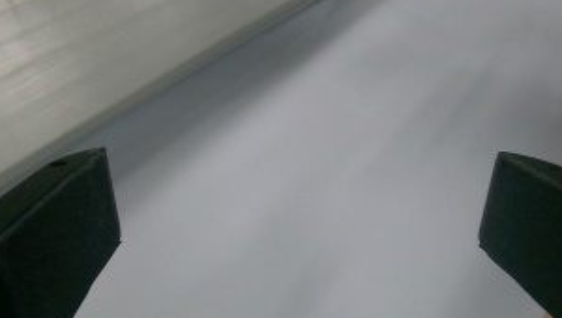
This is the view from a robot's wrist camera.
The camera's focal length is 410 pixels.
Comparing pixel (386,49) and the pale board at (60,45), the more distant object is pixel (386,49).
The Euclidean distance from pixel (480,118) to the pale board at (60,45) measures 29 centimetres.
Of pixel (480,118) and pixel (323,214), the more remote from the camera is pixel (480,118).
